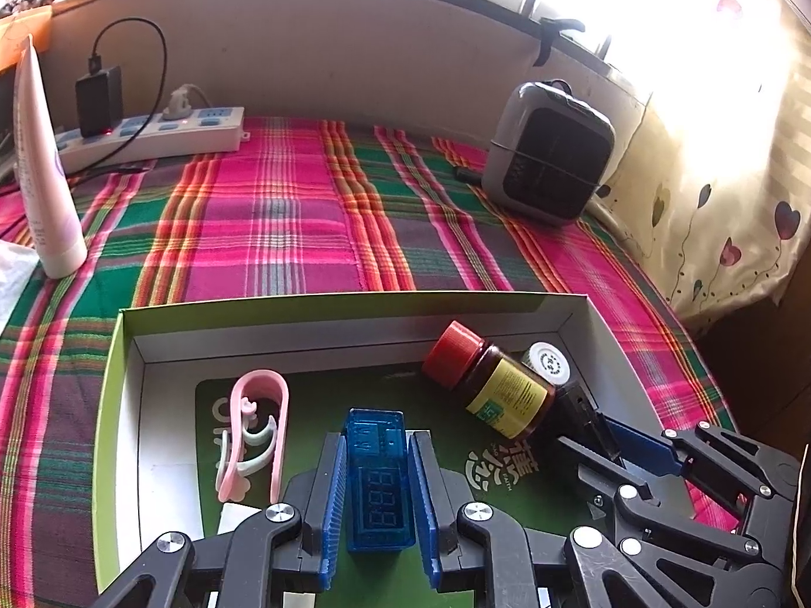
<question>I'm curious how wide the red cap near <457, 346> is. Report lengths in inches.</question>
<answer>About 0.7 in across.</answer>
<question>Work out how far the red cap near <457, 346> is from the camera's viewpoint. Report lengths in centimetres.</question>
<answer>I'd say 14.6 cm.</answer>
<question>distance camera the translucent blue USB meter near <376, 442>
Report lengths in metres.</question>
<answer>The translucent blue USB meter near <376, 442> sits about 0.127 m away.</answer>
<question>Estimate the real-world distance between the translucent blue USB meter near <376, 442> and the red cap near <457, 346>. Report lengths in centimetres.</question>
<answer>I get 5.2 cm.</answer>
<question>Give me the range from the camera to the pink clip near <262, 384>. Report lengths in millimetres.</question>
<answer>Approximately 129 mm.</answer>
